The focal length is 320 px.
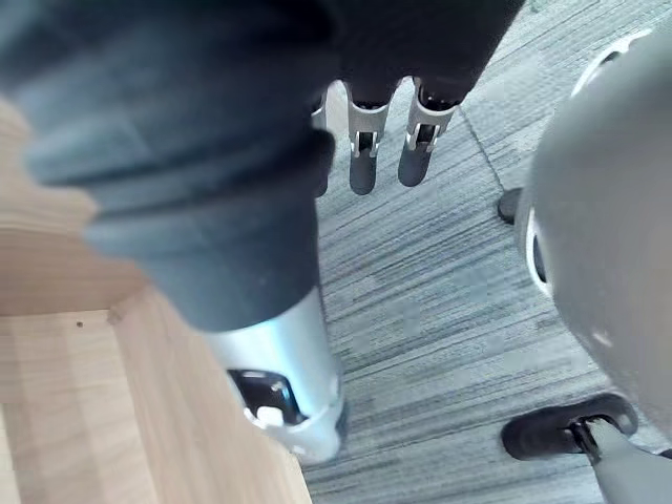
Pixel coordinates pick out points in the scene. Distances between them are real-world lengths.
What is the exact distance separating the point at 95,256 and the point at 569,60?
2.787ft

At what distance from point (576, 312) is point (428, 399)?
48.9cm

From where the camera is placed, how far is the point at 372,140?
0.145 metres

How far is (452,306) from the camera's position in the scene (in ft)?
1.857

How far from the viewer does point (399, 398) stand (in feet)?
1.959

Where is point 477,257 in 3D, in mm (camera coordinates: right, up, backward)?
(262, 11, -553)

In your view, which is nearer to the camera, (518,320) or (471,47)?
(471,47)

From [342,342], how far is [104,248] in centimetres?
62.6

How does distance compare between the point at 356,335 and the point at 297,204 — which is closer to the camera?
the point at 297,204

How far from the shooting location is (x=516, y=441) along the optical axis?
509mm

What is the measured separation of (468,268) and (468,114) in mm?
275

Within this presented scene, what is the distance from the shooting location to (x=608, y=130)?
11.4cm

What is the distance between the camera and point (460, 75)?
0.065 meters

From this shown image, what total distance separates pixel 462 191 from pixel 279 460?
616 millimetres

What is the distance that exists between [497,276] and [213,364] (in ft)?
1.911

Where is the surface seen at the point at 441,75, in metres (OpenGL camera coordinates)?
(0.023, 0.037, -0.063)

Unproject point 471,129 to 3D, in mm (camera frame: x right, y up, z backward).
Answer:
(259, 239, -566)

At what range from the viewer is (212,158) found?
4.1 centimetres

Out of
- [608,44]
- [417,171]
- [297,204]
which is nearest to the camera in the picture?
[297,204]

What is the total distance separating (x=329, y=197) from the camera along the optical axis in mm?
671

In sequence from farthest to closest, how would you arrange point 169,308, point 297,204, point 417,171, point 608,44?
point 169,308 → point 608,44 → point 417,171 → point 297,204

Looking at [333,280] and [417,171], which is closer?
[417,171]

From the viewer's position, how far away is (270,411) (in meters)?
0.065
